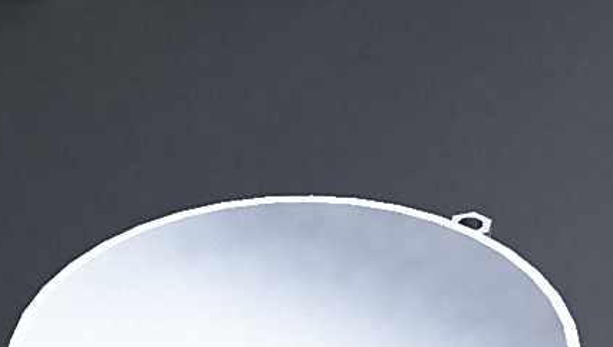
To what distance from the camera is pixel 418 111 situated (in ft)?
2.542

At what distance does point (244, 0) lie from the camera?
85.4 cm

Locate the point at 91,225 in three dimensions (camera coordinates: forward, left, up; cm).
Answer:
(71.3, 7.2, -1.8)

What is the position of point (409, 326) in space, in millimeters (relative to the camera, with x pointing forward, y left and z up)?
(625, -30, -45)

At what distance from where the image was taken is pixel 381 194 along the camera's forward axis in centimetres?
72.7

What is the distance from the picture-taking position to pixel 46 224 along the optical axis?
2.345 ft

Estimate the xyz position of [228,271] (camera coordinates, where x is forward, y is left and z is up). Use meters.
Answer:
(0.631, 0.023, -0.029)

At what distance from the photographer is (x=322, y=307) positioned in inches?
24.91

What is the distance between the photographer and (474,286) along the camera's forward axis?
613 mm

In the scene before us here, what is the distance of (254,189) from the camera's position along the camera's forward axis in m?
0.731

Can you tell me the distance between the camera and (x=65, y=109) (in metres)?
0.781

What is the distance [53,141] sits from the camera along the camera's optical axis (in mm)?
762
